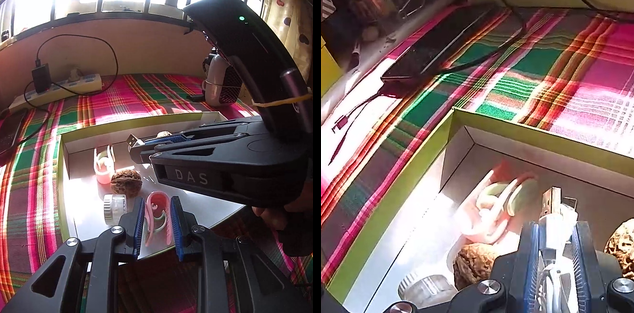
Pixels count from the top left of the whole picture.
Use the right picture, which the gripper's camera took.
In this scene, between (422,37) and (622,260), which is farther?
(422,37)

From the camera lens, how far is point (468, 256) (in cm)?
12.7

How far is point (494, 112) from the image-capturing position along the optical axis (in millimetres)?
213

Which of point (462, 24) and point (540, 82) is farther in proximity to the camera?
point (462, 24)

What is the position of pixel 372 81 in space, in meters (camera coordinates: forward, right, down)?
(0.344, -0.138, -0.093)

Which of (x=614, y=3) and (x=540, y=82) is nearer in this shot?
(x=540, y=82)

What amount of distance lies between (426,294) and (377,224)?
53mm

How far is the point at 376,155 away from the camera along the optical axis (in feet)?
0.815

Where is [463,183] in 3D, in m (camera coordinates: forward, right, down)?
(0.183, -0.009, 0.017)

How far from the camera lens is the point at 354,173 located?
0.816 feet

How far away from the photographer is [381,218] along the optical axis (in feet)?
0.513

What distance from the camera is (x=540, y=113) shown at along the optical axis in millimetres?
194

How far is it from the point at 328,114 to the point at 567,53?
32.3cm

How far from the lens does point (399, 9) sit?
1.467ft

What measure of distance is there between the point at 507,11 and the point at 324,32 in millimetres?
310

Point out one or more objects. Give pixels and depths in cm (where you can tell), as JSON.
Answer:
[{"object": "small clear jar", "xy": [425, 287]}, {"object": "white USB cable", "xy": [554, 234]}, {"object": "dark walnut", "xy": [472, 264], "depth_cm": 12.4}, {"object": "black phone", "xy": [442, 42], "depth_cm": 30.4}]

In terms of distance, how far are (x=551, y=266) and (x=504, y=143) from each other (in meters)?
0.084

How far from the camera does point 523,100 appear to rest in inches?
8.19
